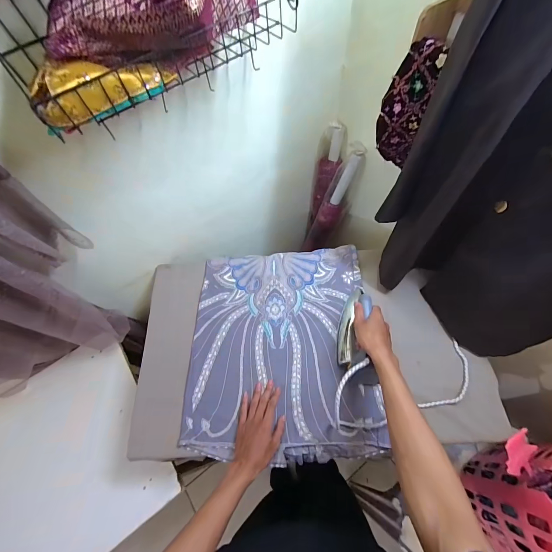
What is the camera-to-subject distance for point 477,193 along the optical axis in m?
0.498

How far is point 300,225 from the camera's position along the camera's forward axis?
1111mm

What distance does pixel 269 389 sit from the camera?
61.2 centimetres

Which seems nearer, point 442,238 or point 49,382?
point 442,238

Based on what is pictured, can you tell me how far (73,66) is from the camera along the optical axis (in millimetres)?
349

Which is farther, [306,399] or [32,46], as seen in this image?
[306,399]

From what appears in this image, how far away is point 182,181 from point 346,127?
493 mm

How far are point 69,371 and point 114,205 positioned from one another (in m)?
0.533

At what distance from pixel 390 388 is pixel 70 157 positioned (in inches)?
26.15

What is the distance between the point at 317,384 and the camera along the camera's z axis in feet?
2.021

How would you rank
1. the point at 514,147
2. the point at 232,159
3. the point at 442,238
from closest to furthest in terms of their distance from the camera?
the point at 514,147
the point at 442,238
the point at 232,159

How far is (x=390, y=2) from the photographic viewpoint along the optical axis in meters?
0.616

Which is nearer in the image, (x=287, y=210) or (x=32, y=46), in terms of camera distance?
(x=32, y=46)

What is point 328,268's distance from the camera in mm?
752

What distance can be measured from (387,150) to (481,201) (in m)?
0.211

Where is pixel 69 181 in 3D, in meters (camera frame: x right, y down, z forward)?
(-0.372, -0.170, 0.503)

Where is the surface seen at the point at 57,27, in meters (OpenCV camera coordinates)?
(-0.248, -0.282, 0.317)

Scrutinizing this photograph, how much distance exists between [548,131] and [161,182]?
698mm

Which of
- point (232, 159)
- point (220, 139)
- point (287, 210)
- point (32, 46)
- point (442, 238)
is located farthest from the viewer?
point (287, 210)

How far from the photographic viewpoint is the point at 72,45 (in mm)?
332

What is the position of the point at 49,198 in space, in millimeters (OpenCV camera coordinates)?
(-399, -136, 490)

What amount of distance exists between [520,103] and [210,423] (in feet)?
2.411

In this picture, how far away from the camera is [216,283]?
75.7 cm
